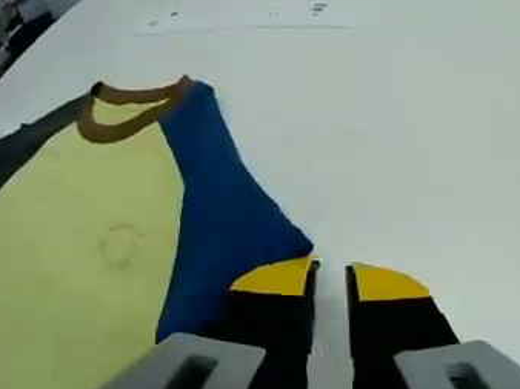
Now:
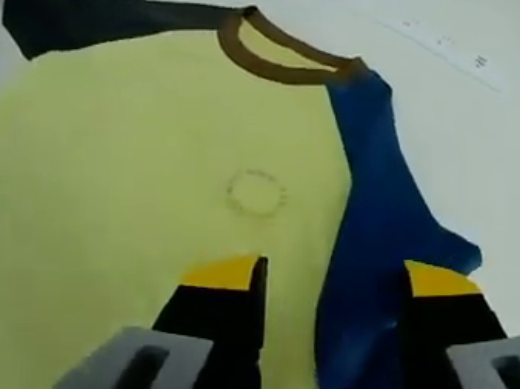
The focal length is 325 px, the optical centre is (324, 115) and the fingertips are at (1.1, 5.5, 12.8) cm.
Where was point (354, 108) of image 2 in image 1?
[181, 125]
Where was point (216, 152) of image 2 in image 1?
[89, 224]
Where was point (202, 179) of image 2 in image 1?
[84, 251]
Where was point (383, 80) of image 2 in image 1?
[206, 84]
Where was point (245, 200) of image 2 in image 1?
[112, 255]
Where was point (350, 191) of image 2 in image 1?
[183, 200]
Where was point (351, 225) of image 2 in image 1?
[188, 230]
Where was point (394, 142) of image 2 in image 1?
[222, 134]
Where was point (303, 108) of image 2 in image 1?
[145, 149]
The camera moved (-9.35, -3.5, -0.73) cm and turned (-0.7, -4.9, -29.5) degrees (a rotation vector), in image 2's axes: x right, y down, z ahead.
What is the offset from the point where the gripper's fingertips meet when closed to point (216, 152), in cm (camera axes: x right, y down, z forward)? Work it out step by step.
Same point in image 1: (89, 224)
Lens distortion: too large to triangulate
Depth by eye ≈ 18.8 cm
Right of the camera ≈ -6.6 cm
Down from the camera ≈ 2.3 cm
Offset = (right, down, depth) - fingertips = (-6.6, 2.3, 18.8) - (1.1, 5.5, 12.8) = (-7.7, -3.2, 6.0) cm
Between the fingers? no
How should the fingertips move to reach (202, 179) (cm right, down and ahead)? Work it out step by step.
Same point in image 1: (84, 251)
Lens distortion: too large to triangulate
Depth by eye ≈ 17.4 cm
Right of the camera ≈ -7.0 cm
Down from the camera ≈ 3.7 cm
Offset = (right, down, depth) - fingertips = (-7.0, 3.7, 17.4) - (1.1, 5.5, 12.8) = (-8.1, -1.8, 4.6) cm
Between the fingers? no
